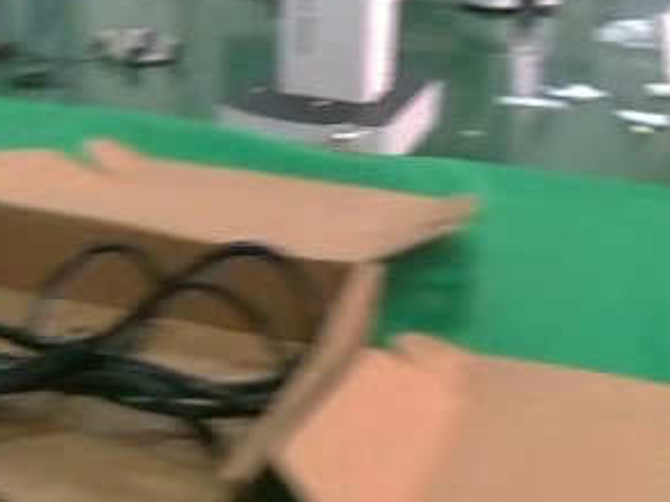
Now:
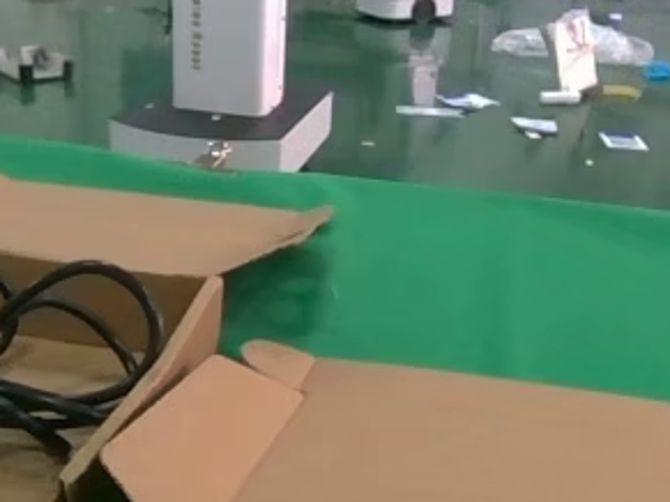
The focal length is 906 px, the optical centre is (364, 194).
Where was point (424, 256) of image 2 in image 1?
[575, 250]
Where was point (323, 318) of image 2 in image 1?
[474, 313]
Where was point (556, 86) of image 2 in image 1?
[665, 79]
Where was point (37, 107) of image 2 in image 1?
[145, 89]
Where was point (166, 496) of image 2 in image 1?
out of view
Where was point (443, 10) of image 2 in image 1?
out of view
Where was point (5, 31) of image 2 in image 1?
[114, 15]
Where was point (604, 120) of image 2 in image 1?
out of view
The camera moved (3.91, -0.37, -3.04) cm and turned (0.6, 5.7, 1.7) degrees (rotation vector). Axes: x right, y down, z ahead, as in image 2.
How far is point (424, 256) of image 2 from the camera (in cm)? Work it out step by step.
In image 1: (575, 250)
Lens distortion: small
Corrected for the turn = (575, 250) rotated by (-0.6, -5.7, -1.7) degrees = (484, 254)
Parallax in x = 484 - 424 = 60 px
Pixels from centre = 484 - 364 = 120 px
Depth = (focal length × move right - pixels from centre × move ahead) / parallax = (906 × 3.91 - 120 × (-3.04)) / 60 = (3542.46 - (-364.8)) / 60 = 3907.26 / 60 = 65.1 cm
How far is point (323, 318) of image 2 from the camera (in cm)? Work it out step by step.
In image 1: (474, 313)
Lens distortion: small
Corrected for the turn = (474, 313) rotated by (-0.6, -5.7, -1.7) degrees = (387, 320)
Parallax in x = 387 - 323 = 64 px
Pixels from centre = 387 - 364 = 23 px
Depth = (focal length × move right - pixels from centre × move ahead) / parallax = (906 × 3.91 - 23 × (-3.04)) / 64 = (3542.46 - (-69.92)) / 64 = 3612.38 / 64 = 56.4 cm
